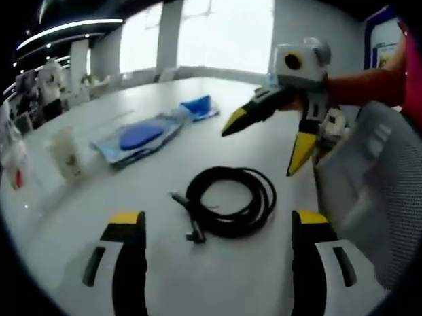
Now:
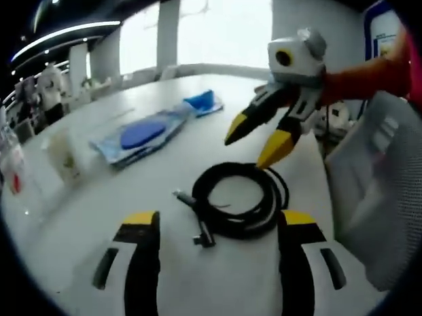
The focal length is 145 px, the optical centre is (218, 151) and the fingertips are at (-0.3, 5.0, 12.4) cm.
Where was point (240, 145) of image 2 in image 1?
[233, 149]
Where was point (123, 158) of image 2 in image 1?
[122, 159]
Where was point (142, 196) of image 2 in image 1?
[139, 195]
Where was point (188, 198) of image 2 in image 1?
[182, 198]
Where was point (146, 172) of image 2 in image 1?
[143, 173]
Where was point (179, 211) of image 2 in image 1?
[173, 210]
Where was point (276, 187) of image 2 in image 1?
[264, 190]
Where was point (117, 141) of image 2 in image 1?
[117, 141]
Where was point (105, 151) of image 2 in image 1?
[105, 151]
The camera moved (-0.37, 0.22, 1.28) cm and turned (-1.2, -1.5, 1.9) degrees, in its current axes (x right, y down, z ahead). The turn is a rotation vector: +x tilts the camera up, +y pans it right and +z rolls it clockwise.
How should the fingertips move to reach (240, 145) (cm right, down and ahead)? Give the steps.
In image 1: (233, 149)
Lens distortion: small
With the camera's turn undone = (233, 149) rotated by (1.2, 1.5, -1.9) degrees = (237, 145)
Parallax in x = 237 - 240 = -3 px, too small to triangulate
Depth ≈ 25.7 cm
Right of the camera ≈ 4.1 cm
Down from the camera ≈ -1.2 cm
Offset = (right, down, depth) - fingertips = (4.1, -1.2, 25.7) - (-0.3, 5.0, 12.4) = (4.4, -6.2, 13.3) cm
Between the fingers? no
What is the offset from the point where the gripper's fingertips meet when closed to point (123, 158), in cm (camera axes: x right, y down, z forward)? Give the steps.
In image 1: (122, 159)
Lens distortion: too large to triangulate
Depth ≈ 18.6 cm
Right of the camera ≈ -14.5 cm
Down from the camera ≈ 1.0 cm
Offset = (right, down, depth) - fingertips = (-14.5, 1.0, 18.6) - (-0.3, 5.0, 12.4) = (-14.2, -4.0, 6.2) cm
Between the fingers? no
